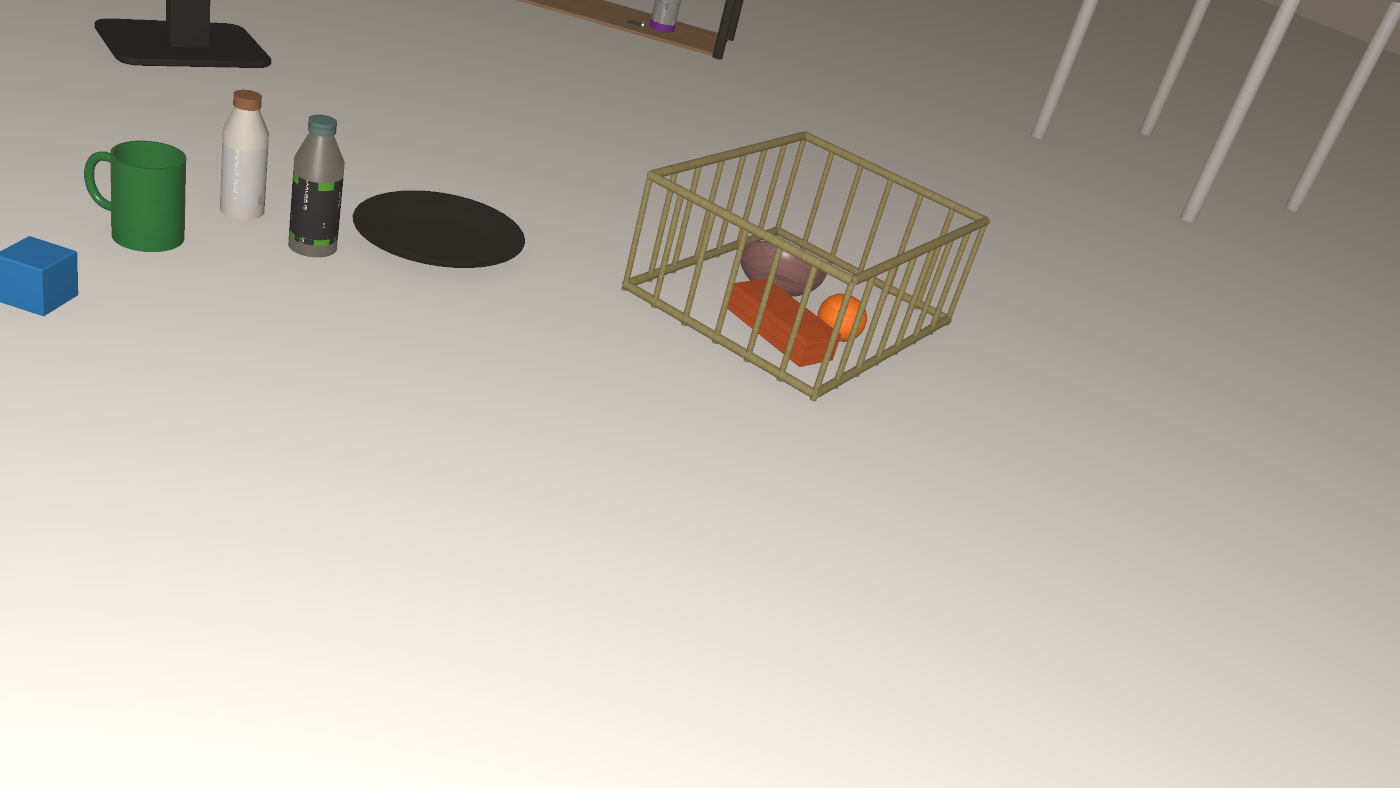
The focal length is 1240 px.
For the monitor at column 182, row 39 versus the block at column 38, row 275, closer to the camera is the block.
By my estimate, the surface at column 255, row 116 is 4.6 feet from the camera.
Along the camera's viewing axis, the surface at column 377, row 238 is 4.8 feet out.
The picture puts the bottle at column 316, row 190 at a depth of 4.5 feet.
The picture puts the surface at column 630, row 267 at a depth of 4.9 feet.
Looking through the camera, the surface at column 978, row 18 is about 11.2 feet away.
